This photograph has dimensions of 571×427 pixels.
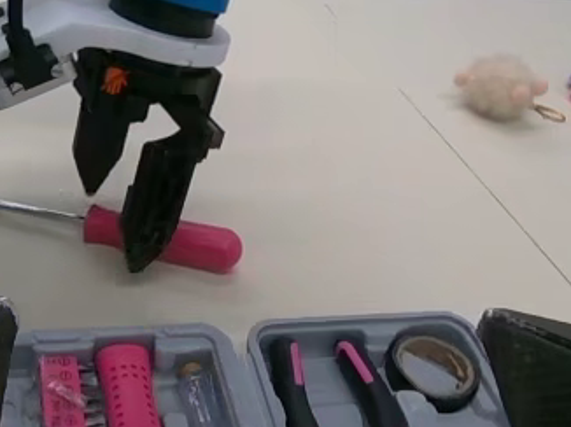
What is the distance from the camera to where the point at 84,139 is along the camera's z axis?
12.59 inches

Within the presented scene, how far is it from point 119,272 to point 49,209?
0.214 ft

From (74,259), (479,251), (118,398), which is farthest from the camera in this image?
(479,251)

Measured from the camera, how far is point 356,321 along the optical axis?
1.088 feet

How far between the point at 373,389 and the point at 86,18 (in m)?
0.198

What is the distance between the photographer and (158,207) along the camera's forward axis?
33.3 centimetres

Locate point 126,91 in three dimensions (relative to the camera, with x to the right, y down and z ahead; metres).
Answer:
(-0.070, -0.053, 0.300)

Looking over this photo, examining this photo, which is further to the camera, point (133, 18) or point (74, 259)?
point (74, 259)

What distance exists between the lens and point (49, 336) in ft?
0.912

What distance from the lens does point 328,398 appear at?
309 mm

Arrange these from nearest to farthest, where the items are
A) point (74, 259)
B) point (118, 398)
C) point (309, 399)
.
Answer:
point (118, 398)
point (309, 399)
point (74, 259)

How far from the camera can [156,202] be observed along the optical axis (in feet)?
1.086

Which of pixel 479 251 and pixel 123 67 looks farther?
pixel 479 251

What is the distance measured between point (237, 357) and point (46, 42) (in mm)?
153

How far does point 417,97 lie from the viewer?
0.601m

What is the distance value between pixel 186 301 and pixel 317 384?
0.266ft

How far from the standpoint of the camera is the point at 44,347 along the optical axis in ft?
0.904

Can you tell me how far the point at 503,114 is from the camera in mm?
589

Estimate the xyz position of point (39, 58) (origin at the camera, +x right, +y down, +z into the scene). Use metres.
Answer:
(-0.099, -0.062, 0.271)

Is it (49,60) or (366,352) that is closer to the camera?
(49,60)

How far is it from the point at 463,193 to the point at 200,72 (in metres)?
0.255

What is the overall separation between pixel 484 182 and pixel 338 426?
10.72 inches

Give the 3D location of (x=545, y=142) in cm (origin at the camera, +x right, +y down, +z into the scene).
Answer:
(20.7, -5.5, 58.3)
